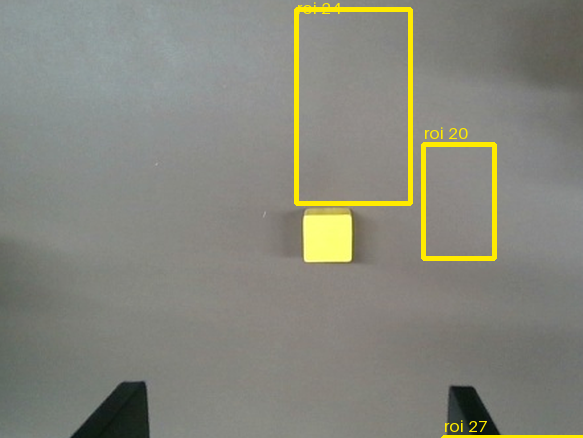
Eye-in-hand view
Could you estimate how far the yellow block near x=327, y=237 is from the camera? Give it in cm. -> 52.4
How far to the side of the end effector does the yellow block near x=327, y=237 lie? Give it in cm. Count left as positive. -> -0.5
